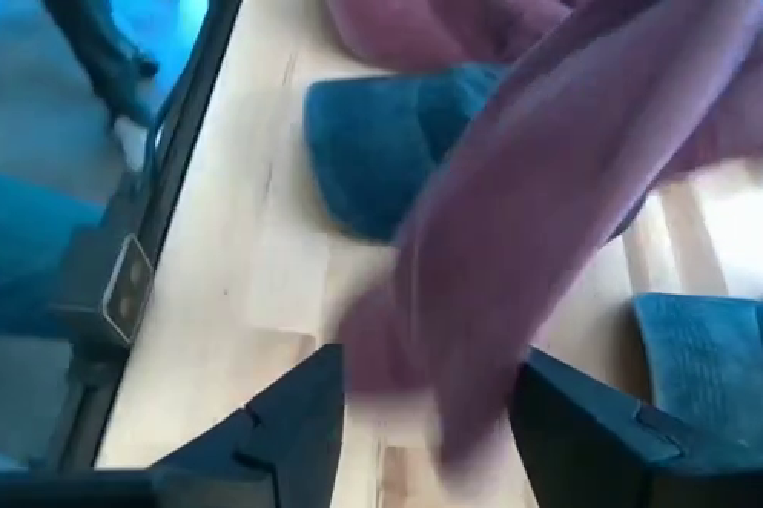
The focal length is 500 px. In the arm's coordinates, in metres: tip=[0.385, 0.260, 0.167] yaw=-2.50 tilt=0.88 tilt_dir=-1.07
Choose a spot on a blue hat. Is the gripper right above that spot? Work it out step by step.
Blue hat: pixel (756, 361)
Spot straight below the gripper: (346, 472)
Offset right in the picture ≈ 0.234 m
Offset up in the picture ≈ 0.061 m
Picture right, in the arm's axes = (cos(yaw), sin(yaw)) = (cos(-2.50), sin(-2.50)) = (-0.801, -0.598)
Picture up, in the arm's axes = (-sin(yaw), cos(yaw)) = (0.598, -0.801)
Move = offset right · picture right + offset up · picture up = 0.234 · (-0.801, -0.598) + 0.061 · (0.598, -0.801) = (-0.151, -0.189) m
Goal = tip + move = (0.385, 0.260) + (-0.151, -0.189) = (0.234, 0.071) m
Distance to move = √((-0.151)² + (-0.189)²) = 0.242 m
Lined up (within 0.02 m)? 0.242 ≥ 0.02, so no
